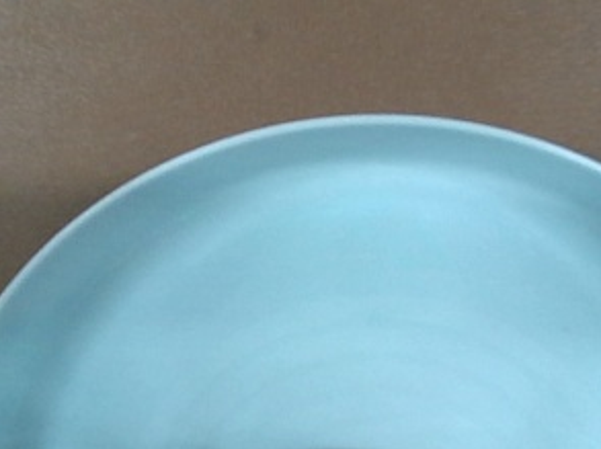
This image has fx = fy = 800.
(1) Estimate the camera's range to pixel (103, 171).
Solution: 16.3 cm
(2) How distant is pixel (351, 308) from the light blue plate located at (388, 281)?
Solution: 0.9 cm
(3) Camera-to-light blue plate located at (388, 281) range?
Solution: 15.5 cm
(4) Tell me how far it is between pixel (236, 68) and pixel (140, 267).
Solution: 4.3 cm
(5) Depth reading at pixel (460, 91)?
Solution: 15.4 cm
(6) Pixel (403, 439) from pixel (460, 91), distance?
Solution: 7.0 cm
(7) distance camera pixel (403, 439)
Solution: 15.7 cm
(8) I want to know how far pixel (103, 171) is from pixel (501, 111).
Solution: 8.0 cm
